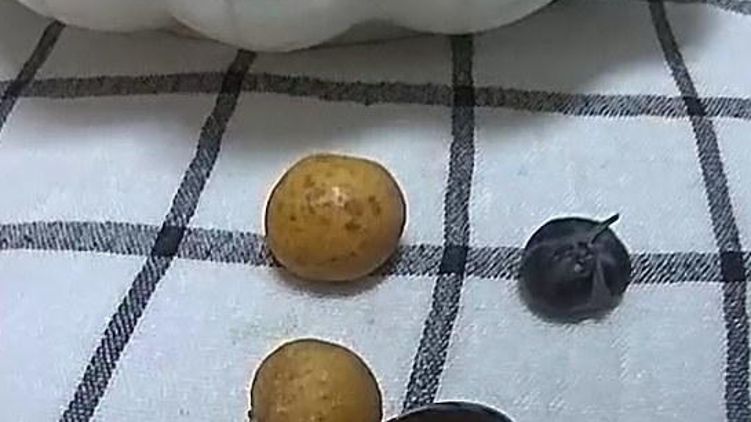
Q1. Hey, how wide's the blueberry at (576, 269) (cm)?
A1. 2.1 centimeters

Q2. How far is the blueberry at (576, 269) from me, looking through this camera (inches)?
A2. Its depth is about 6.2 inches.

